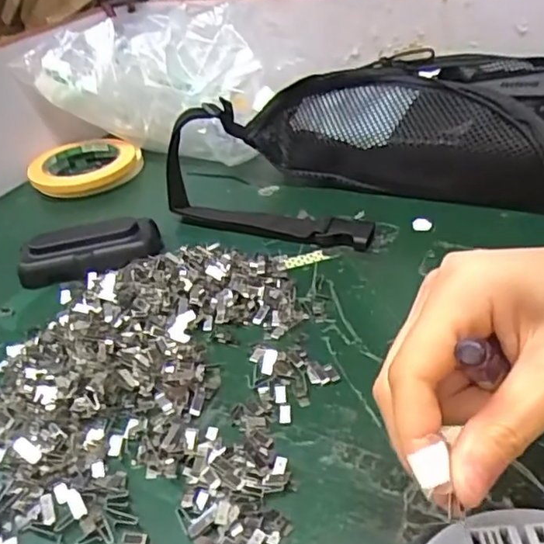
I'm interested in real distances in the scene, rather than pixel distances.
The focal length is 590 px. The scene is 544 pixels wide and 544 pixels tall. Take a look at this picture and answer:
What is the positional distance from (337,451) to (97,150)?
46.2cm

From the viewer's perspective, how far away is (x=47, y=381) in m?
0.341

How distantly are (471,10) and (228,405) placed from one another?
1.320 ft

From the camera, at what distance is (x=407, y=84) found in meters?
0.471

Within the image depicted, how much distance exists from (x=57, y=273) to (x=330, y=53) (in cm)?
34.2

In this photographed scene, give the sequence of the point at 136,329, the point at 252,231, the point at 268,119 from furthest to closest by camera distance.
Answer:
the point at 268,119 → the point at 252,231 → the point at 136,329

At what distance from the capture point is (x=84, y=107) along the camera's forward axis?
0.596m

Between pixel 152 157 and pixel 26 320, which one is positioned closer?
pixel 26 320

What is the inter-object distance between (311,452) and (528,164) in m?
0.264

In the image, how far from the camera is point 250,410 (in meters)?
0.317

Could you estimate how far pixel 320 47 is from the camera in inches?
23.09

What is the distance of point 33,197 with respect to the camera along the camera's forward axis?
58.0cm

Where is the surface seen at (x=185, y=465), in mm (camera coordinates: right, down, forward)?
(-42, 95, 291)

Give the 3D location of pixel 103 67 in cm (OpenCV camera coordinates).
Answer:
(-16.8, -20.4, 59.0)

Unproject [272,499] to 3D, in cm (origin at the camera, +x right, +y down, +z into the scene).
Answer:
(0.0, 10.4, 27.0)

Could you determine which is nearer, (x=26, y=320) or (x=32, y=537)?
(x=32, y=537)

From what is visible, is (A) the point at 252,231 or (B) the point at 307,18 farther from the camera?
(B) the point at 307,18

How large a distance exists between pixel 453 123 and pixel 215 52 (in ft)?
0.762

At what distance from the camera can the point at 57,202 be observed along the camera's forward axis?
580mm

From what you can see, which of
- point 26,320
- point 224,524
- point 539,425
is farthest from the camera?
point 26,320

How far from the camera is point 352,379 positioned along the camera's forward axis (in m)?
0.330

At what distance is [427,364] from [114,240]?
0.315 meters

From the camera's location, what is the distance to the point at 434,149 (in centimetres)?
44.3
